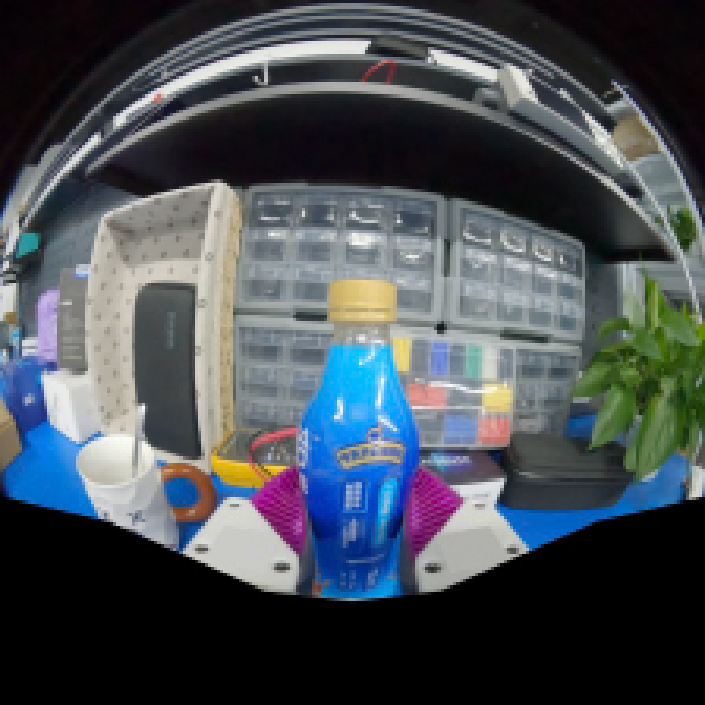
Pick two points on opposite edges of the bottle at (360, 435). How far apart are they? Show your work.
True size ~ 4.5 cm
Opposite edges: (300, 435), (417, 435)
Size in the image = 417 - 300 = 117 px
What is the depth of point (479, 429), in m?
0.301
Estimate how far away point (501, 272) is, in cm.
34.6
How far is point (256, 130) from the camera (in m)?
0.249
